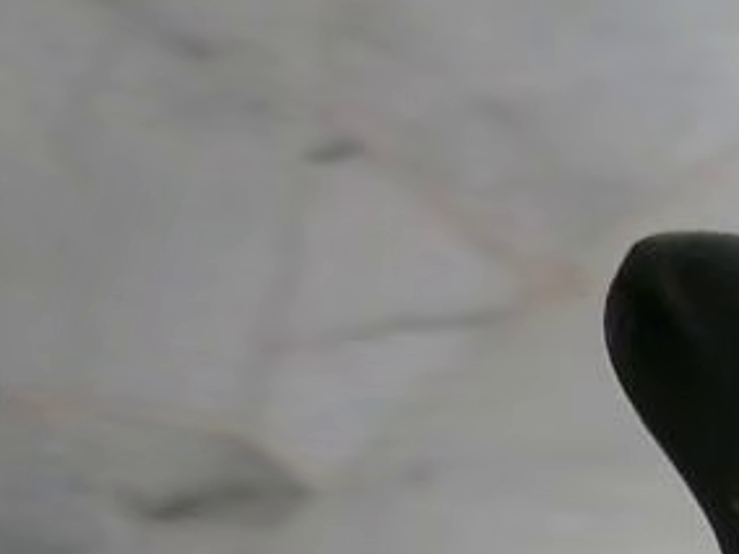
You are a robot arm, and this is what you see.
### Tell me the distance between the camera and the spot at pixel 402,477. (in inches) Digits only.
25.8

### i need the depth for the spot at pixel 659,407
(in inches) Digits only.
4.0

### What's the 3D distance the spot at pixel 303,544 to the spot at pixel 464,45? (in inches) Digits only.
14.6

